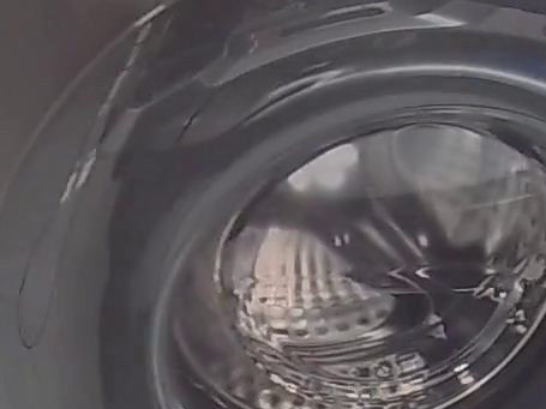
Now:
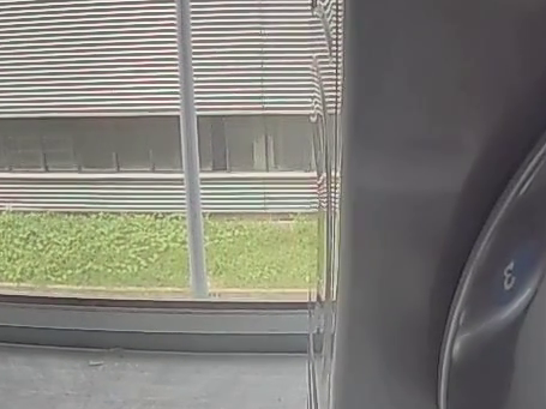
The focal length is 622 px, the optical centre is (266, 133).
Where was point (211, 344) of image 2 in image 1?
hidden
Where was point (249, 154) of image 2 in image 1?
hidden
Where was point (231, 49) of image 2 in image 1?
hidden
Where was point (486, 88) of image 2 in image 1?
[1, 95]
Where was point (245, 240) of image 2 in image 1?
hidden
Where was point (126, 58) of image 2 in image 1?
out of view
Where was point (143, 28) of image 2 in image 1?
out of view
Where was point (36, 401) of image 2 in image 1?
out of view
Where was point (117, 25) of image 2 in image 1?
out of view
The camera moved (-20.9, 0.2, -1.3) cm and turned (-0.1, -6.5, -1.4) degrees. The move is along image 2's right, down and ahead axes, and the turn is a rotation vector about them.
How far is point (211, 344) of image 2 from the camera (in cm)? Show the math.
Same point in image 1: hidden, so can't triangulate
Estimated depth ≈ 106.9 cm
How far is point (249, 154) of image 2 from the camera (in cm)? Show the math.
Same point in image 1: hidden, so can't triangulate
Estimated depth ≈ 103.8 cm
